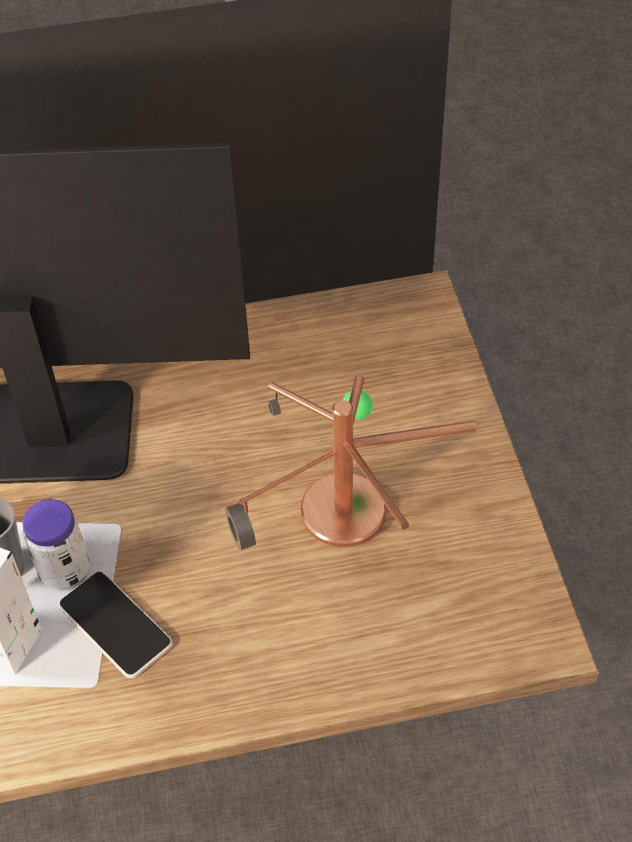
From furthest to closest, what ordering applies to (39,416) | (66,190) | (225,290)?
(39,416)
(225,290)
(66,190)

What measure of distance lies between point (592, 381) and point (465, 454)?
4.062 feet

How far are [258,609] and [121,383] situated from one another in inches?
16.41

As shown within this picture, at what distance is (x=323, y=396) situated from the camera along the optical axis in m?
1.822

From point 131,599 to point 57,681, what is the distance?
0.446 feet

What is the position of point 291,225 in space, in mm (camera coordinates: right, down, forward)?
(-37, -299, 1974)

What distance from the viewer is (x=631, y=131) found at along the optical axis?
11.283ft

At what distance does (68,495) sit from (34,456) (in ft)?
0.258

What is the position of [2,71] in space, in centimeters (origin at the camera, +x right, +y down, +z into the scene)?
(-40.4, -45.0, 166.0)

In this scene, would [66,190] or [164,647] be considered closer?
[66,190]

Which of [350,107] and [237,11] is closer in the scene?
[237,11]

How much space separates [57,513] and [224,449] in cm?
28.3

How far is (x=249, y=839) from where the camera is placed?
2284 mm

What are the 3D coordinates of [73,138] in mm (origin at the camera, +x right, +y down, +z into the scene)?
(-332, -387, 1765)

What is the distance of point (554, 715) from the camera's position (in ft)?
7.928

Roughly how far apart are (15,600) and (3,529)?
15.4 cm

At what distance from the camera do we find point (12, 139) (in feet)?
5.726

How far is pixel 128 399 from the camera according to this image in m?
1.814

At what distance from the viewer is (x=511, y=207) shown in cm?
326.8

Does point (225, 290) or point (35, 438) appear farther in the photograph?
point (35, 438)

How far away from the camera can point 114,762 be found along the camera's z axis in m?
1.493

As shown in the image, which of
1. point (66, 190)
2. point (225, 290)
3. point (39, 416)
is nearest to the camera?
point (66, 190)

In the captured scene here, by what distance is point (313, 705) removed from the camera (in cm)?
153.1
